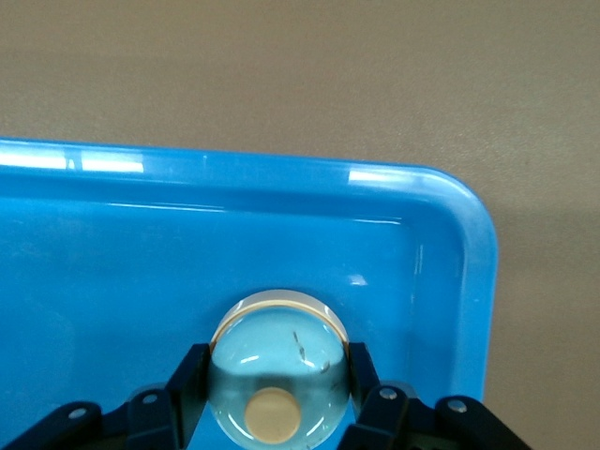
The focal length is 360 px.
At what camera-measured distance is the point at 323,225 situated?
17.3 centimetres

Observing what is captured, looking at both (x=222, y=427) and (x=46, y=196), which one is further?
(x=46, y=196)

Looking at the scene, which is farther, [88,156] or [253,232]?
[253,232]

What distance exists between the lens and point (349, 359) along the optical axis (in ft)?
0.483

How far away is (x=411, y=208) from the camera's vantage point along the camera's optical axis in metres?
0.155

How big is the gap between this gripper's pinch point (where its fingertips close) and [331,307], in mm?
35

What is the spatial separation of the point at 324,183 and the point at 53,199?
12.8 centimetres

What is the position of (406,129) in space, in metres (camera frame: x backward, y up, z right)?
(-0.174, 0.046, 0.050)

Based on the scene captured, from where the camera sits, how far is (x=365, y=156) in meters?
0.175

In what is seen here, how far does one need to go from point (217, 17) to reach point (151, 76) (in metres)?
0.042

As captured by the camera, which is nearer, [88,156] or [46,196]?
[88,156]

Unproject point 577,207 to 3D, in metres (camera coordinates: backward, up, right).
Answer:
(-0.178, 0.009, 0.137)

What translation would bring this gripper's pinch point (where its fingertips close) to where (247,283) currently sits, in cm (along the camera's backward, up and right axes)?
(-1.1, 3.2, -1.5)

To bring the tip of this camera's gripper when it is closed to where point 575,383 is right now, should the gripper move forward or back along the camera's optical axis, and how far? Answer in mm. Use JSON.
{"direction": "forward", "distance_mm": 22}

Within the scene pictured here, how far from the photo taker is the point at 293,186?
14.3 cm

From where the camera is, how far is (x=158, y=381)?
7.04 inches

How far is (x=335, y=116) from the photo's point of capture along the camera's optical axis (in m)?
0.173

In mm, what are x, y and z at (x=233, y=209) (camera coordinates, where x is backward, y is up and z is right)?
(-171, 8, -32)

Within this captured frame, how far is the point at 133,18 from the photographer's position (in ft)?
0.551

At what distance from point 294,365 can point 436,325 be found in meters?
0.070

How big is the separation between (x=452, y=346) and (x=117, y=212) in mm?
162

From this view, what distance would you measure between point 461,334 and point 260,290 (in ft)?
0.300

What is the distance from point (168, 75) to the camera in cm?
17.0

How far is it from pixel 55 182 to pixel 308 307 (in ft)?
0.389

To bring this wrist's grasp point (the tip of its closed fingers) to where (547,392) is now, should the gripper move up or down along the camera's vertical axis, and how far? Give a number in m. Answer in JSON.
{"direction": "down", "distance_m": 0.026}
